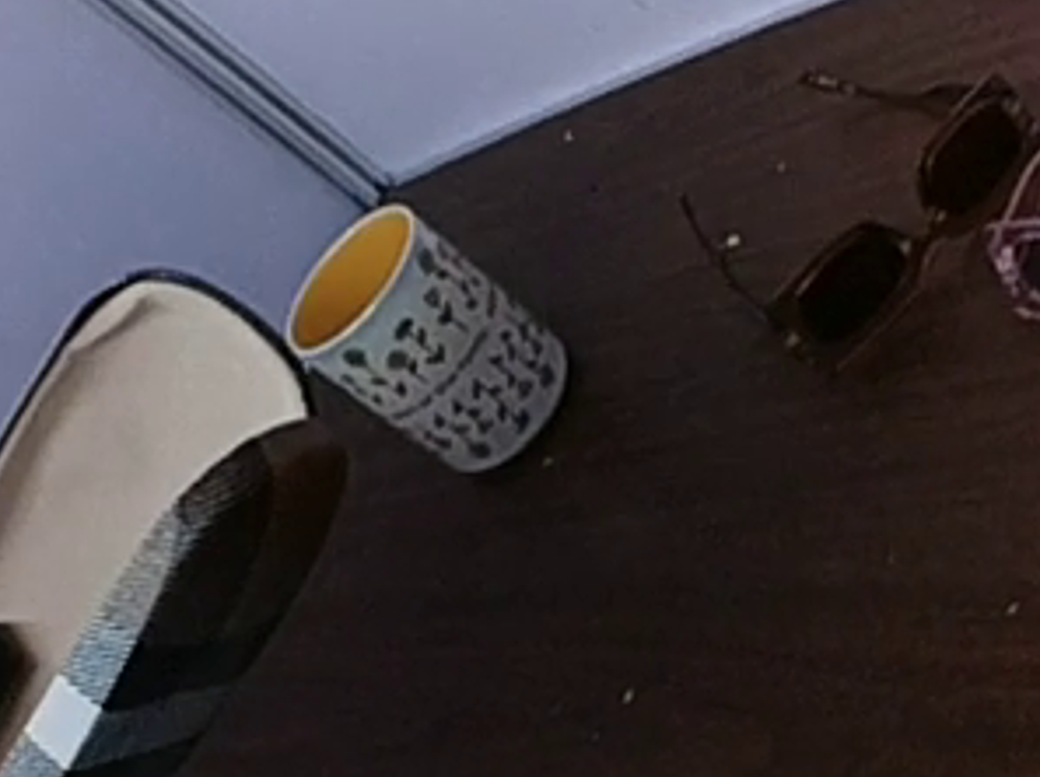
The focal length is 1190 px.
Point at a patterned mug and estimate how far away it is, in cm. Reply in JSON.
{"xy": [397, 316], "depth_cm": 53.2}
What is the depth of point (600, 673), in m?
0.486
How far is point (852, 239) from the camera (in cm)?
44.8
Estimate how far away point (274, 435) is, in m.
0.202
